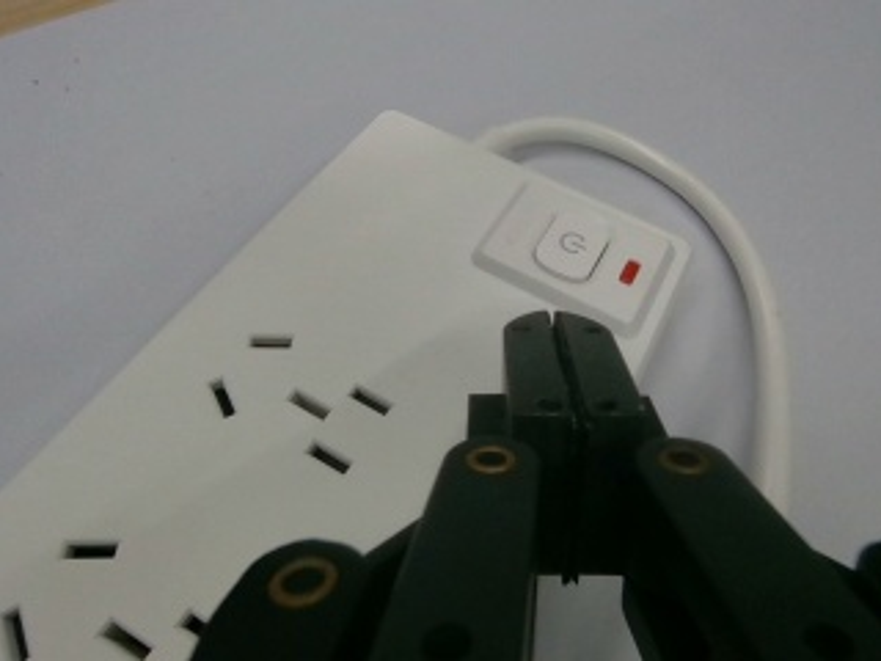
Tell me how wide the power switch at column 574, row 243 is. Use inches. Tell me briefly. About 0.5 inches, judging by the image.
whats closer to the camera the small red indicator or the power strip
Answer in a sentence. It looks like the power strip is nearer.
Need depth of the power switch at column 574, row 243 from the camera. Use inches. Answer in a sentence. I'd estimate 5.1 inches.
